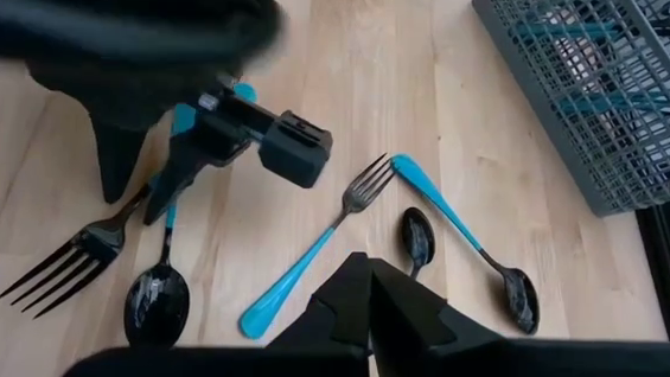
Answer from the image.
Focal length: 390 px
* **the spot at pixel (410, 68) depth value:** 15 in
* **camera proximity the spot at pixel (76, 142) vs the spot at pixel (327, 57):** the spot at pixel (76, 142)
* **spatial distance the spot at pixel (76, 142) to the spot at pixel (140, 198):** 2 in
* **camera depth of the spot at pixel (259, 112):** 9 in
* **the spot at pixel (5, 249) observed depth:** 8 in
